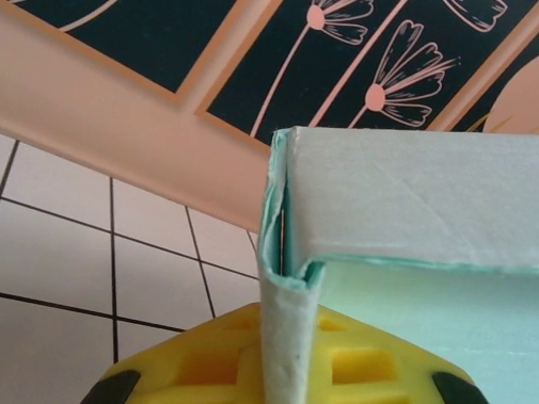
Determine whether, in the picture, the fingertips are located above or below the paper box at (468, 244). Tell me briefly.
The fingertips appear below the paper box at (468, 244) in the picture.
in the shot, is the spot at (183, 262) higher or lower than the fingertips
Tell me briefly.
The spot at (183, 262) is higher in the shot.
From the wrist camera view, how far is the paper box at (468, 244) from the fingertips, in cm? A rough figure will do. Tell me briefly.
Looks like 6 centimeters.
